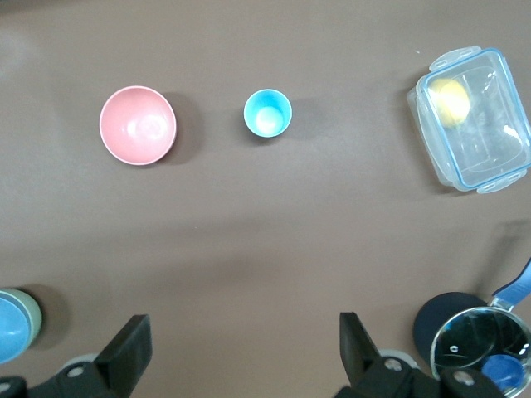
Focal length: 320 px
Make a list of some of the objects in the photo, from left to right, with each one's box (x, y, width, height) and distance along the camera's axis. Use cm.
1. light blue cup: [0, 289, 42, 75]; 58.5 cm
2. pink bowl: [100, 86, 77, 79]; 59.3 cm
3. light blue cup: [244, 89, 48, 49]; 58.0 cm
4. clear plastic food container: [407, 46, 124, 147]; 54.5 cm
5. yellow ball: [429, 79, 41, 49]; 53.8 cm

